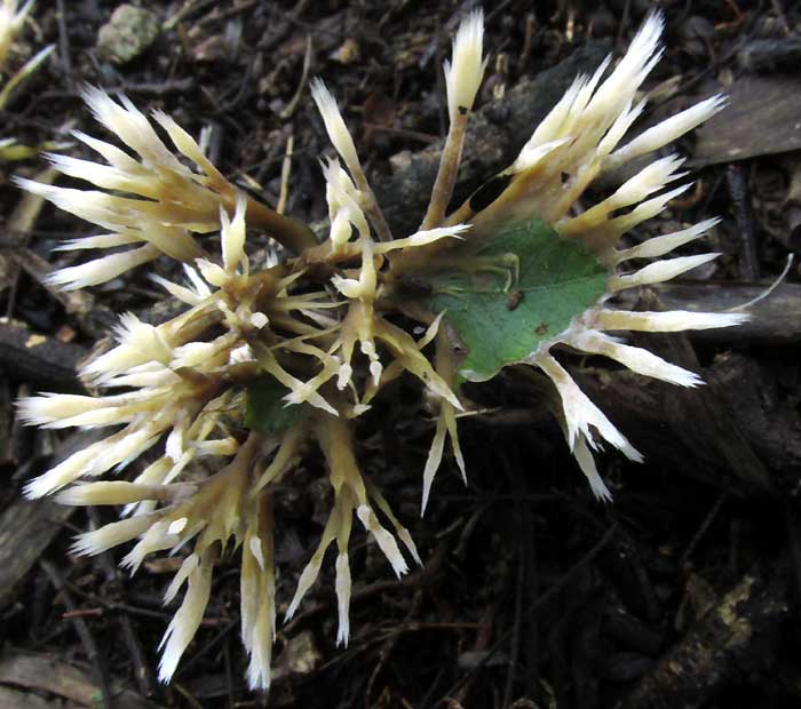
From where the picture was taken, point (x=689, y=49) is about 0.142 meters away.
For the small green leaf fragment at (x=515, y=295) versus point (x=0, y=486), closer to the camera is the small green leaf fragment at (x=515, y=295).
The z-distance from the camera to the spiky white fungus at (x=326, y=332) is 0.106 meters.
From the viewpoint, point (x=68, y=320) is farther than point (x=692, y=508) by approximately 0.023 meters.
